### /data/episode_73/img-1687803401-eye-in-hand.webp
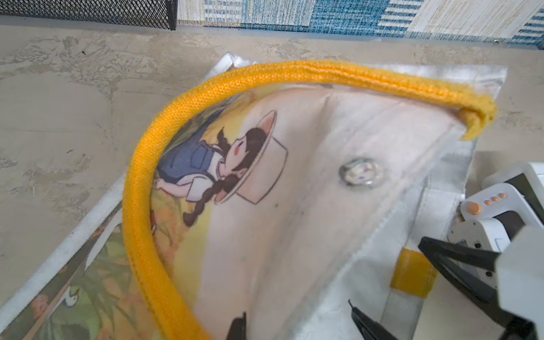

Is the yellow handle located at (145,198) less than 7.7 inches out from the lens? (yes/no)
Yes.
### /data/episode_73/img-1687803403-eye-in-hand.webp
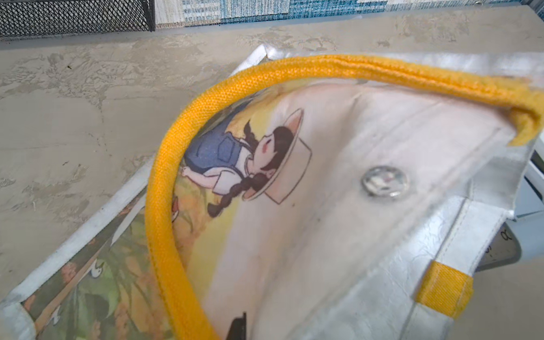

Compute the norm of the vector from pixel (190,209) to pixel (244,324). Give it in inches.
3.0 inches.
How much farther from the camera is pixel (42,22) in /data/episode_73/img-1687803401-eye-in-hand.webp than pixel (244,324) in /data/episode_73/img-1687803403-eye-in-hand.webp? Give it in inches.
13.3 inches.
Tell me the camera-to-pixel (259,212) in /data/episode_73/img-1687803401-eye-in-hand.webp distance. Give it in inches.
4.9 inches.
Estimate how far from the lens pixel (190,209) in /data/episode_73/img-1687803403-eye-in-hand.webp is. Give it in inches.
5.8 inches.
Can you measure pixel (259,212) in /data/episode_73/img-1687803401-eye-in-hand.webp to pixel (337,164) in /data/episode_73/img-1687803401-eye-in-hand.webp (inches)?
1.9 inches.
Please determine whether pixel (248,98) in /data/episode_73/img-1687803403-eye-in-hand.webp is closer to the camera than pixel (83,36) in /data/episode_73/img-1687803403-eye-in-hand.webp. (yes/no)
Yes.
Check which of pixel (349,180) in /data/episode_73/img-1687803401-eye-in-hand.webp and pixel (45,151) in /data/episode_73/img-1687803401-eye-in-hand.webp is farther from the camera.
Pixel (45,151) in /data/episode_73/img-1687803401-eye-in-hand.webp.
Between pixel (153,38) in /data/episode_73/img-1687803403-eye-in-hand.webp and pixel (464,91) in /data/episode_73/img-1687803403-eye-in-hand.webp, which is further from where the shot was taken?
Pixel (153,38) in /data/episode_73/img-1687803403-eye-in-hand.webp.
